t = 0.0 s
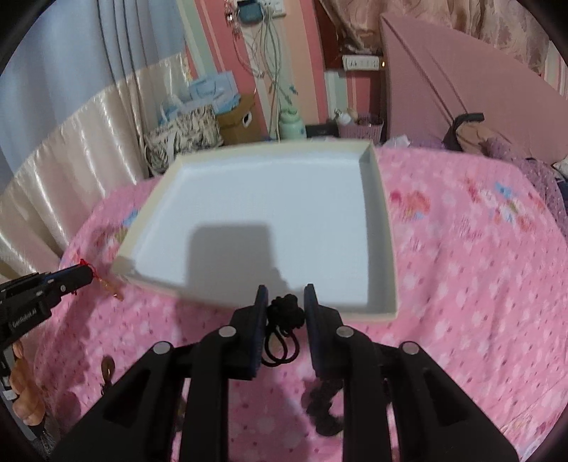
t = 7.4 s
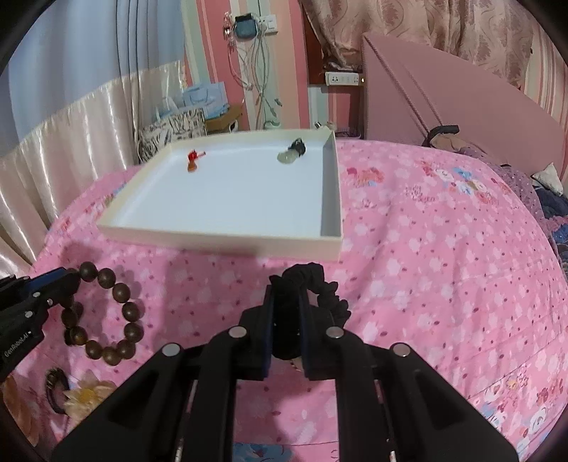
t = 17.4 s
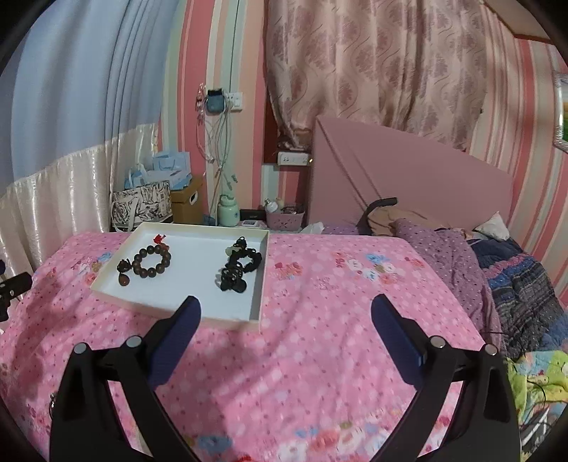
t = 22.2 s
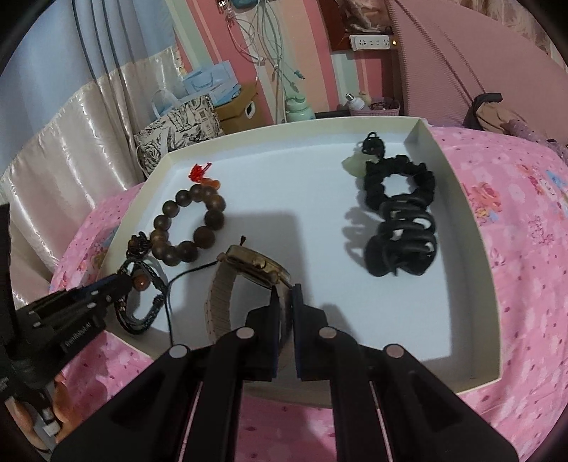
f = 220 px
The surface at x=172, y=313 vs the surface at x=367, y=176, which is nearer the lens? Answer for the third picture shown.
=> surface at x=172, y=313
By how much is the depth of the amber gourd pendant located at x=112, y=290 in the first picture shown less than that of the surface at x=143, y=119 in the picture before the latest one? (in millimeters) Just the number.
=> 581
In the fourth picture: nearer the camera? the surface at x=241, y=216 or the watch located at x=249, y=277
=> watch located at x=249, y=277
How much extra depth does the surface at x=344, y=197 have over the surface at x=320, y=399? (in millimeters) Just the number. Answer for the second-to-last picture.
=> 815
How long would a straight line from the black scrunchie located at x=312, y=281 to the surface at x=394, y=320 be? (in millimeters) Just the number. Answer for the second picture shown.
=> 93
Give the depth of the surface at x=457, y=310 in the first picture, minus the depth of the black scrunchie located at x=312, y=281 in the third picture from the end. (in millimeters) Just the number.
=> 31
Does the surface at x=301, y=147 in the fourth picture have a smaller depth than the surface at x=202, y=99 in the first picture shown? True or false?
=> True.
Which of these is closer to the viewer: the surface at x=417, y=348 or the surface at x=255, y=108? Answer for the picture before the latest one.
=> surface at x=417, y=348
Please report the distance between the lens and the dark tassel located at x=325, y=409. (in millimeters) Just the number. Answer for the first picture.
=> 127
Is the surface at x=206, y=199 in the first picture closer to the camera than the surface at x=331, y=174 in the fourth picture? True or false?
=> False.
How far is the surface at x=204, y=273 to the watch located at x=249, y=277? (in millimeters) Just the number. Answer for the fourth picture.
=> 60
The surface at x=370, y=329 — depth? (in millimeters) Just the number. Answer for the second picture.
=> 152
